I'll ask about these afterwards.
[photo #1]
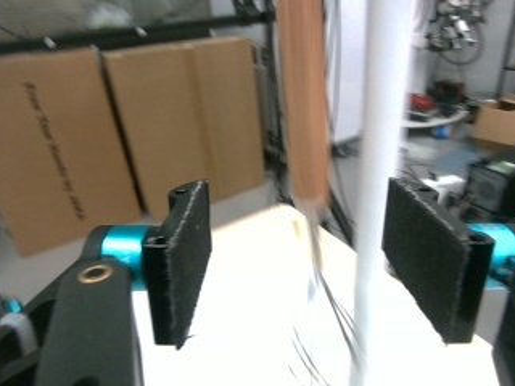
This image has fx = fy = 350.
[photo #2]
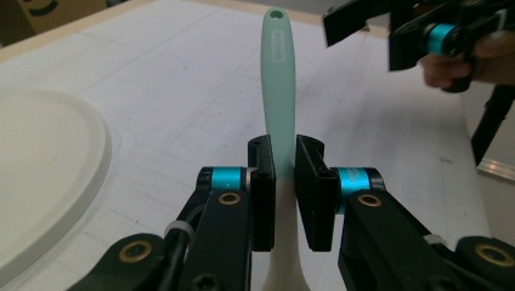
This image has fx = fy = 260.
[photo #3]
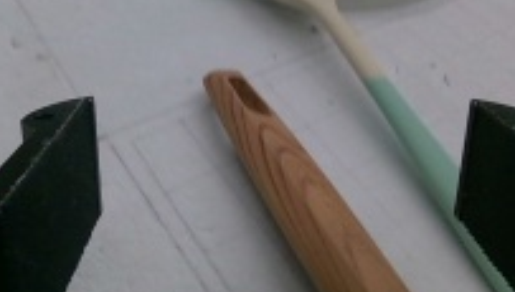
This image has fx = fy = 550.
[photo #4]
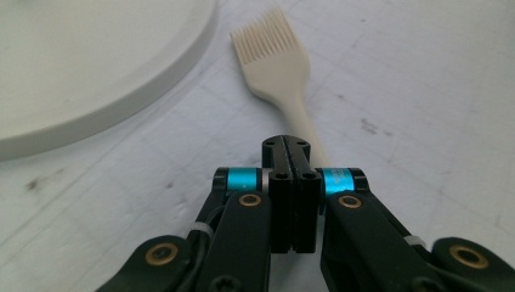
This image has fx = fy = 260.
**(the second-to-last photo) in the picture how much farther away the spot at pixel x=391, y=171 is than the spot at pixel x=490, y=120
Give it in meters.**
0.10

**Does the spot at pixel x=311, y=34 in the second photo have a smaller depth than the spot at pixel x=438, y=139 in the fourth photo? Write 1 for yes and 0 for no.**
0

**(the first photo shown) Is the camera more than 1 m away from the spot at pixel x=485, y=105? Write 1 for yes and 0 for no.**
1

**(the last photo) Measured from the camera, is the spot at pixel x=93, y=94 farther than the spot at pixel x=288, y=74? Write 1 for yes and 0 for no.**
0

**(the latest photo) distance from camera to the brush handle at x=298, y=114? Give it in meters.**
0.12

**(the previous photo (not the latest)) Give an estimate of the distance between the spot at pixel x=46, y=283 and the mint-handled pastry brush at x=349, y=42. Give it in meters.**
0.16

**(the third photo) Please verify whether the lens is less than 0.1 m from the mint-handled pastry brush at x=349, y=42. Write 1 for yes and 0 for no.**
0

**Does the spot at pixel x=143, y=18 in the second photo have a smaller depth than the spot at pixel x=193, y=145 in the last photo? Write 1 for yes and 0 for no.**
0

